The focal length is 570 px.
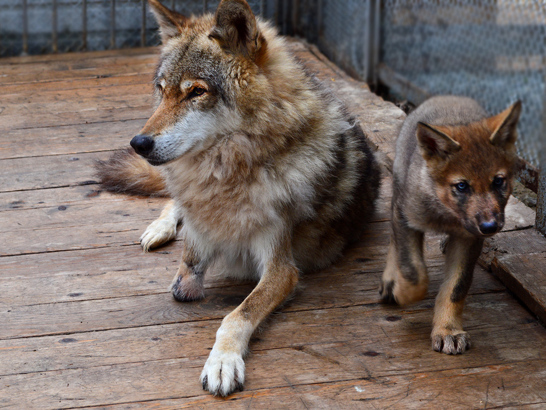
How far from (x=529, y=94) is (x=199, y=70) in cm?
263

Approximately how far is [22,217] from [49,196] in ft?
0.89

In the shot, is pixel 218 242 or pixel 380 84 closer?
pixel 218 242

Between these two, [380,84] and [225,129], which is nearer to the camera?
[225,129]

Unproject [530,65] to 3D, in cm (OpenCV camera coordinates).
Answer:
(177, -96, 395)

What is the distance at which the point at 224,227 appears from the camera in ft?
8.44

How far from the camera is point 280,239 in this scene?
2596 mm

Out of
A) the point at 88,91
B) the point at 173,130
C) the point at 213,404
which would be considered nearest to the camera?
the point at 213,404

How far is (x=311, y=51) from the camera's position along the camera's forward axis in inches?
251

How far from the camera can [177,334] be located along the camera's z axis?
7.94ft

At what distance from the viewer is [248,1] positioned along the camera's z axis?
22.4 ft

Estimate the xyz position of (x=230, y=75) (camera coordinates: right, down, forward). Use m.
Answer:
(-0.18, -0.55, 2.42)

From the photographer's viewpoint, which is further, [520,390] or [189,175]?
[189,175]

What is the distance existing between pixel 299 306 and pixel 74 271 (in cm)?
116

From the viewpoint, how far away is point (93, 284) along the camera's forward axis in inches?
109

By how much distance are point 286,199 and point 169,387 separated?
95 centimetres

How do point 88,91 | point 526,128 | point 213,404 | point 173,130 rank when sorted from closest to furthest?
point 213,404 → point 173,130 → point 526,128 → point 88,91

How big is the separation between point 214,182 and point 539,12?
2.59 m

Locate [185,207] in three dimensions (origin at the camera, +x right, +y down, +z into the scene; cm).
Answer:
(-41, 1, 268)

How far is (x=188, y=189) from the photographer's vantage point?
263 cm

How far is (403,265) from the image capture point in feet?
7.59

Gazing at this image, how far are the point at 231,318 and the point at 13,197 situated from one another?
6.50 feet

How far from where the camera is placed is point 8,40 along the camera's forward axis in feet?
20.9
